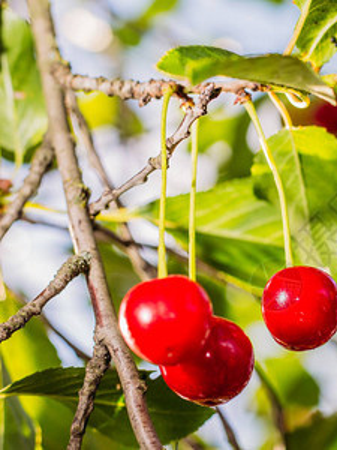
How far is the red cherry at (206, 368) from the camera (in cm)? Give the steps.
Endpoints: (175, 394), (243, 330)
Real size ≈ 2.1 cm
Size in pixels = √((243 - 175)² + (394 - 330)²) = 93 px
Focal length ≈ 2760 px
Distance = focal length × real size / size in pixels = 2760 × 2.1 / 93 = 62.3 cm
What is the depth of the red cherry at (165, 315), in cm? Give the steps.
Endpoints: (118, 315), (212, 315)
Real size ≈ 2.1 cm
Size in pixels = 212 - 118 = 94 px
Distance = focal length × real size / size in pixels = 2760 × 2.1 / 94 = 61.7 cm
